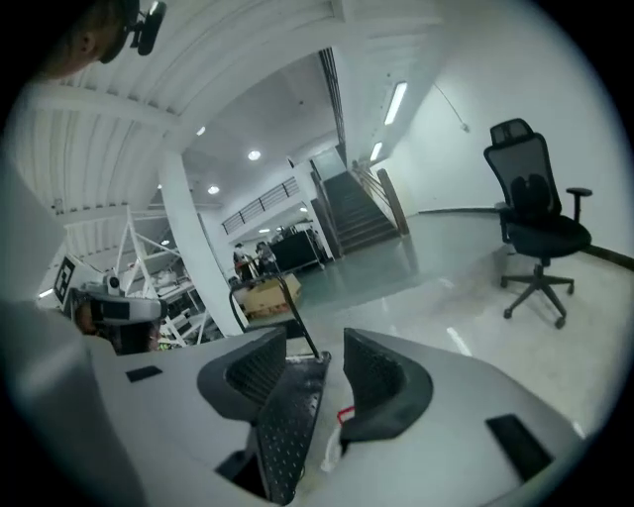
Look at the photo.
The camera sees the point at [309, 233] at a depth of 274 centimeters.
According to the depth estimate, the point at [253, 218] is 742 centimeters from the camera.
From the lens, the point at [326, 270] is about 247 centimeters away.
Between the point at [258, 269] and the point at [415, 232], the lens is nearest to the point at [415, 232].
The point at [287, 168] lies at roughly 667 centimeters from the camera.
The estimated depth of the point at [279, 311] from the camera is 159 centimeters.
